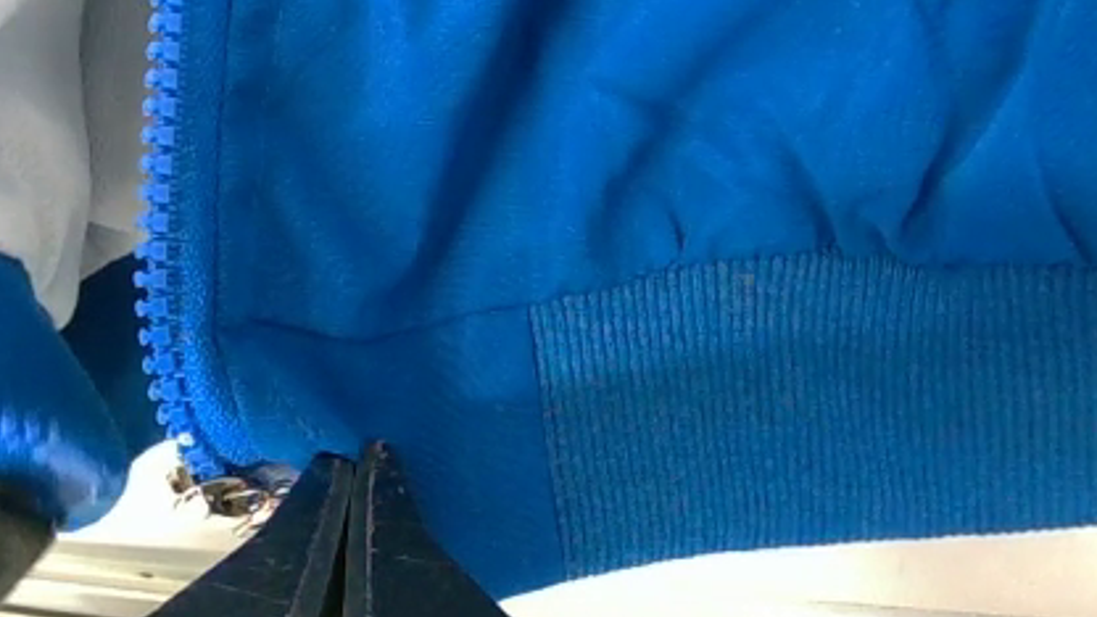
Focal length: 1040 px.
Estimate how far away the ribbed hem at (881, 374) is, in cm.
15.8
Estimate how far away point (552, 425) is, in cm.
15.9
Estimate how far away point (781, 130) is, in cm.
15.2
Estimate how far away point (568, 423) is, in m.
0.16
